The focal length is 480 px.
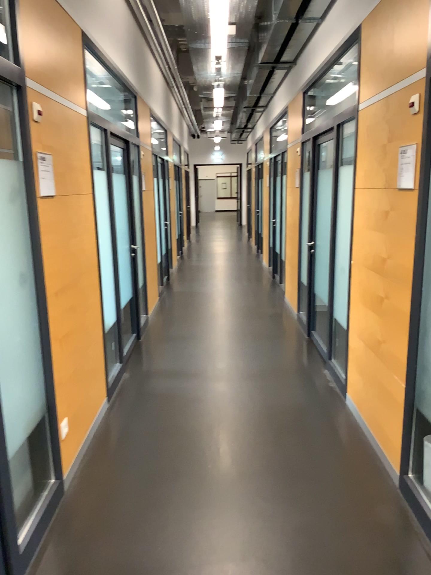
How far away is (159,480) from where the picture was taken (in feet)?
8.73

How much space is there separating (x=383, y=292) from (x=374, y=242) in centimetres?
31

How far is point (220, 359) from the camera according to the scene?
4.48 meters

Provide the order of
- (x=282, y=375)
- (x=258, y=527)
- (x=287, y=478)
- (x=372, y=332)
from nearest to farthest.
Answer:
1. (x=258, y=527)
2. (x=287, y=478)
3. (x=372, y=332)
4. (x=282, y=375)

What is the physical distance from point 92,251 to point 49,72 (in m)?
1.18

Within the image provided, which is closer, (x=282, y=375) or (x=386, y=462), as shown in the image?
(x=386, y=462)

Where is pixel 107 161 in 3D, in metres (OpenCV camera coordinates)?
(-0.83, -0.93, 3.72)

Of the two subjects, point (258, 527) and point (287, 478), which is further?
point (287, 478)

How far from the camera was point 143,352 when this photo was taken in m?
4.69

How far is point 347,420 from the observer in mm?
3287

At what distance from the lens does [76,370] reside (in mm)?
2887

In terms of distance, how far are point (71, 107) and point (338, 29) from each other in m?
2.11

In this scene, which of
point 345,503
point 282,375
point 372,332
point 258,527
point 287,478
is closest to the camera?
point 258,527

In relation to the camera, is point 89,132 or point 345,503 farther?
point 89,132

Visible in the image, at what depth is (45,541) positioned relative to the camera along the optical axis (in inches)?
87.0

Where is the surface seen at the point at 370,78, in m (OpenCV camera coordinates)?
(0.92, -1.19, 2.80)

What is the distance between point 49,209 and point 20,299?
53 centimetres

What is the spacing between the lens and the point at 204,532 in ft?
7.41

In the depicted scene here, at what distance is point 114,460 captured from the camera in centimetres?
286

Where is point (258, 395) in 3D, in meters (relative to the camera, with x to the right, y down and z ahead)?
(0.34, 0.89, 3.72)

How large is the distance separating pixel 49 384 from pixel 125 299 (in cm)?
189

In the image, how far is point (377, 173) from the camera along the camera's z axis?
268 cm

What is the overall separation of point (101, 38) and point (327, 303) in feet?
10.3
